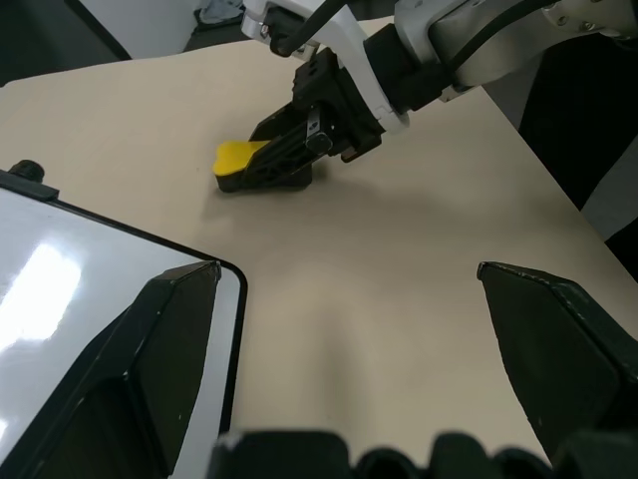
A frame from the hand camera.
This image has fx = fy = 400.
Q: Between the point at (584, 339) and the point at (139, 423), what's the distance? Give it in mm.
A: Somewhere around 74 mm.
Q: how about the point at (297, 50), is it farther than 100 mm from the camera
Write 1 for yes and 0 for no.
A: 1
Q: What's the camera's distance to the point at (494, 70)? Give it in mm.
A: Roughly 212 mm.
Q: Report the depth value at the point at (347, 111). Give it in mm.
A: It's about 236 mm away.
